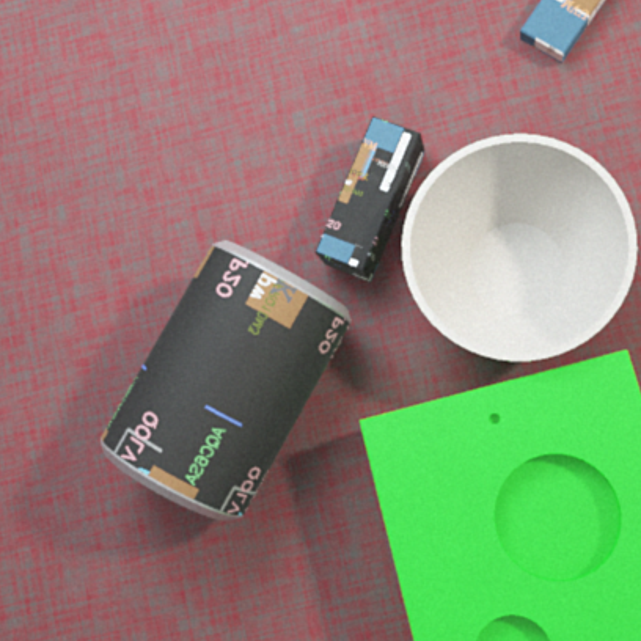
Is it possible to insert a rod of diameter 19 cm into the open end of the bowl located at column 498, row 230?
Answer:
no
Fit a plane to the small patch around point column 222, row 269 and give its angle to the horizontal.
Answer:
30 deg
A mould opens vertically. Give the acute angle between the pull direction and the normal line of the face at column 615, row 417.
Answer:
0 deg
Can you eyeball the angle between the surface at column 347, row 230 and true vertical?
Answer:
90 deg
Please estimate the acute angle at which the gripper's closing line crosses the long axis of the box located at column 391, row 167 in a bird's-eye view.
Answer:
67 deg
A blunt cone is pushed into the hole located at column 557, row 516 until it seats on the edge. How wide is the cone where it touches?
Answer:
5 cm
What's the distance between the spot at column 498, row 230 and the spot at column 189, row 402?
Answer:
18 cm
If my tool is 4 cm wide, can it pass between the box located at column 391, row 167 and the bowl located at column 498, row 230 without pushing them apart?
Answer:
no
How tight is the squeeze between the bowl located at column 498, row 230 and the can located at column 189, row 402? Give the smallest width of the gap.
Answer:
3 cm
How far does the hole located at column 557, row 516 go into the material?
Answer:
1 cm
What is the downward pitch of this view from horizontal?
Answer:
77 deg
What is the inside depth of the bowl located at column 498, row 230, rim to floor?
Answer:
5 cm
